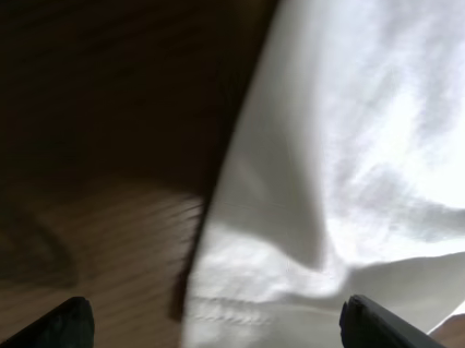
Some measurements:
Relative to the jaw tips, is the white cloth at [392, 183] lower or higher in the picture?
higher
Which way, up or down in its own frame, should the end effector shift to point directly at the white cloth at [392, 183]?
up
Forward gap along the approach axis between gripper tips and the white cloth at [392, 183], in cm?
2.7 cm
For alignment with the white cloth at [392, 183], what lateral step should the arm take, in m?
0.054 m to the right
